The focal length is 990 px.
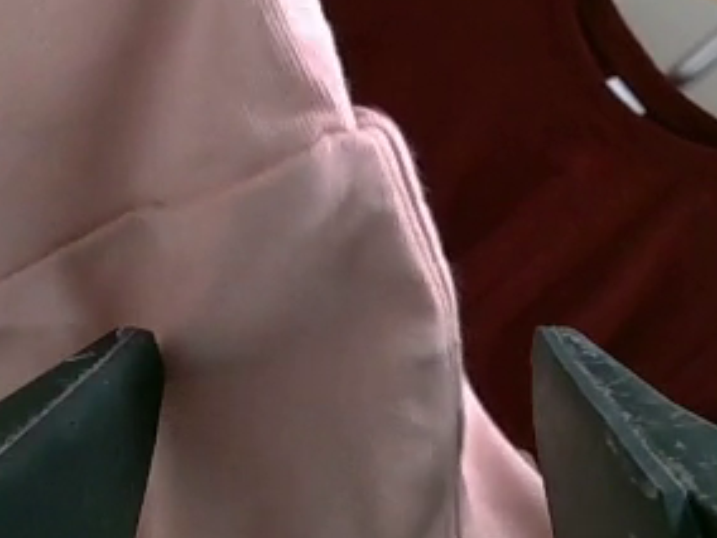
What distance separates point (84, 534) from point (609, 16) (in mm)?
584

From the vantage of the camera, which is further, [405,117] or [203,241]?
[405,117]

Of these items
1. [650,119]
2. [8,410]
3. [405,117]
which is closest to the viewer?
[8,410]

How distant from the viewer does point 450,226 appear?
0.69 meters

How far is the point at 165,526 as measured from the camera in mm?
148

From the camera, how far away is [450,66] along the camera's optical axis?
26.60 inches

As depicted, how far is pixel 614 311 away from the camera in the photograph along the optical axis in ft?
2.19

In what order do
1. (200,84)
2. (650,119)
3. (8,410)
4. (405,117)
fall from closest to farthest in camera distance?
(8,410) < (200,84) < (650,119) < (405,117)

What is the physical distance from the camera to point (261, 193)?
12.8 cm

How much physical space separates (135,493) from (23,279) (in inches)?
1.45

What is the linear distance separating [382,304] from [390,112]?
58.9 centimetres

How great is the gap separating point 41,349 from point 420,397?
0.195 ft

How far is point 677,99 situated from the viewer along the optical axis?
0.62 metres

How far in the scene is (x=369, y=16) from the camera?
707 millimetres

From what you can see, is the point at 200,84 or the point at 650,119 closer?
the point at 200,84

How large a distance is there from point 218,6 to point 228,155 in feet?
0.06

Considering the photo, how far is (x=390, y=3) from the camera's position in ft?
2.28

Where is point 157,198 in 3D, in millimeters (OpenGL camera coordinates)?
(-28, 10, -139)

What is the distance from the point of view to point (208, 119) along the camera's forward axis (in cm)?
13.1

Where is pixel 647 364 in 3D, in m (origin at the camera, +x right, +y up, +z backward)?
(0.199, -0.066, -0.677)

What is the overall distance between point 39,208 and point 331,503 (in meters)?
0.06

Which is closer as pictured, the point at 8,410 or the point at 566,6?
the point at 8,410

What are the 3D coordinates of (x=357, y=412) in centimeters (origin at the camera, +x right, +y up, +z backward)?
(0.0, -2.0, -13.6)
